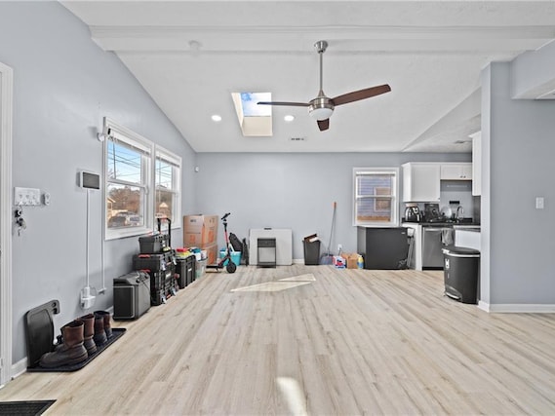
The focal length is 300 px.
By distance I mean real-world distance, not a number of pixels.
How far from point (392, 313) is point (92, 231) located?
325 centimetres

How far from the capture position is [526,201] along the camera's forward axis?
3.38 m

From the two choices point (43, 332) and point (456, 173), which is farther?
point (456, 173)

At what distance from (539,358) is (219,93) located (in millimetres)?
4393

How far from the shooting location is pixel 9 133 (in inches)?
77.5

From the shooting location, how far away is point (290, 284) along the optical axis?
4642 millimetres

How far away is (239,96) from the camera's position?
4903 millimetres

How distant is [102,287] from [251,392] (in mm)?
2083

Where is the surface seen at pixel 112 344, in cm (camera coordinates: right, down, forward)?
(-138, 115, 250)

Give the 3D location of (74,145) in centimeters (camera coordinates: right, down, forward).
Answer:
(-180, -55, 265)

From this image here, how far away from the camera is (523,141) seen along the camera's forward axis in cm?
340

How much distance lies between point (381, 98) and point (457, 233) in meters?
2.17

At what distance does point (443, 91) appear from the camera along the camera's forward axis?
3987mm

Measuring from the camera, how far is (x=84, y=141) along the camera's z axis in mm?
2790

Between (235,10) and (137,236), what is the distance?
2.84 m

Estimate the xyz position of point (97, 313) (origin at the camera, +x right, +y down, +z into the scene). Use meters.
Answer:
(-1.56, 0.91, 2.58)

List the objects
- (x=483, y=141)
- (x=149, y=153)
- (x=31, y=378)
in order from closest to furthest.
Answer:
(x=31, y=378)
(x=483, y=141)
(x=149, y=153)

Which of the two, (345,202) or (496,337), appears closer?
(496,337)

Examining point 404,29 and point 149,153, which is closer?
point 404,29

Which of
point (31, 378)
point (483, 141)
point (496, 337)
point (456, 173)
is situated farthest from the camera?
point (456, 173)

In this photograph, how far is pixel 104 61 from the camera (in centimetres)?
310

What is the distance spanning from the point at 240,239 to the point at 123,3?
4.86 metres

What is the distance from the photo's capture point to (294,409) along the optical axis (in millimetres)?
1668
